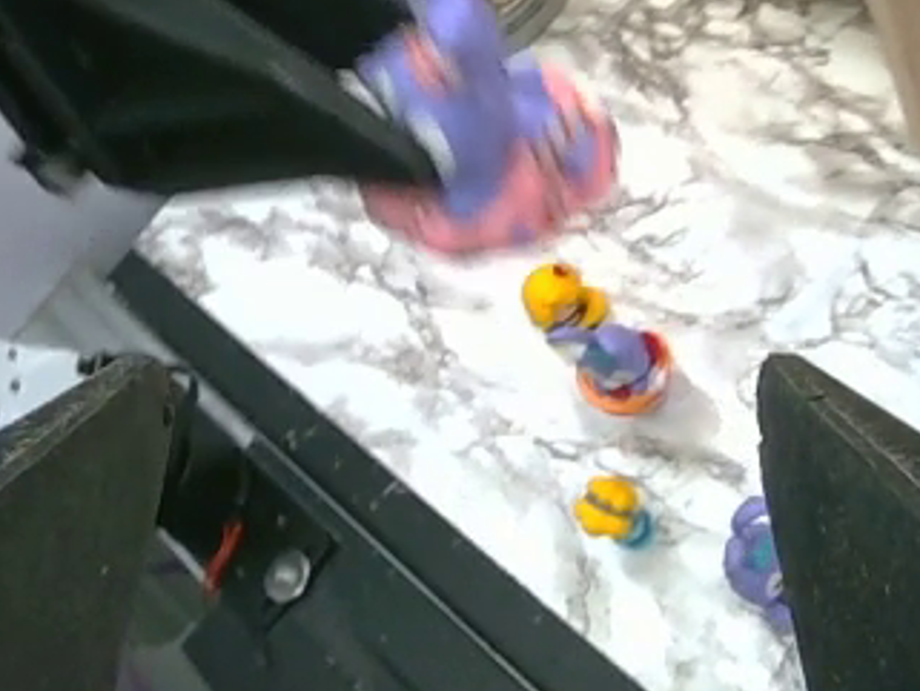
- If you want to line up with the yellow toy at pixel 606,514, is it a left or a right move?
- right
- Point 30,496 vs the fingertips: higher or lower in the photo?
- Point 30,496 is lower in the photo.
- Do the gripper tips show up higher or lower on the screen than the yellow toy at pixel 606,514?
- In the picture, the gripper tips appear higher than the yellow toy at pixel 606,514.
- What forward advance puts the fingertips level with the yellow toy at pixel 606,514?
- It's 16.9 cm.
